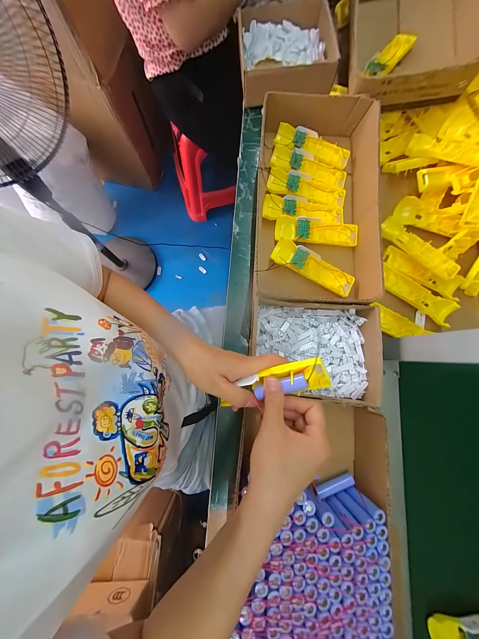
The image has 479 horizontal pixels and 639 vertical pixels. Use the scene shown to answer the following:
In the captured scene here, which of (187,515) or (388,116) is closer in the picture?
(388,116)

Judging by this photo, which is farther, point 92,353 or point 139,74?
point 139,74

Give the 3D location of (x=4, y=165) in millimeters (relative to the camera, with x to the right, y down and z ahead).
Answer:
(-536, -352, 482)

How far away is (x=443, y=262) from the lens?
39.9 cm

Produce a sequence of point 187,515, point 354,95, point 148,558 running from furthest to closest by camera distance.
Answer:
1. point 187,515
2. point 148,558
3. point 354,95

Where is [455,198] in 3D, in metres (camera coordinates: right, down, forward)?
(0.453, -0.254, 0.442)

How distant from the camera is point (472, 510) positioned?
0.502 metres

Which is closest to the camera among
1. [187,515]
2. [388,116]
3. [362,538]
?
[362,538]

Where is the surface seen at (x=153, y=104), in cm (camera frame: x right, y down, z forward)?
(-38.5, -95.9, 94.2)

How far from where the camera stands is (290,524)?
0.301 metres

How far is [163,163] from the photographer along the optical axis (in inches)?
48.97

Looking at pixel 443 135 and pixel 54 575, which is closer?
pixel 54 575

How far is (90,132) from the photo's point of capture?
3.467ft

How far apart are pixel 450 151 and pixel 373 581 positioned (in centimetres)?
74.9

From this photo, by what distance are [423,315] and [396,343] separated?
11.1cm

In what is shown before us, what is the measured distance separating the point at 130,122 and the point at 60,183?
47.2 centimetres

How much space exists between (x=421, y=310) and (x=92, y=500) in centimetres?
56.4

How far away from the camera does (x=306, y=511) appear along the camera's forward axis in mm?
307

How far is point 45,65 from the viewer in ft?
1.401

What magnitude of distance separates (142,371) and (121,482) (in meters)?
0.104

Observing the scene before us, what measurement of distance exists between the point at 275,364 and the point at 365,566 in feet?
1.028

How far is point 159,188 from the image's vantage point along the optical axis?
4.308ft

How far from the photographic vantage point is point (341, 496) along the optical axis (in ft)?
1.161
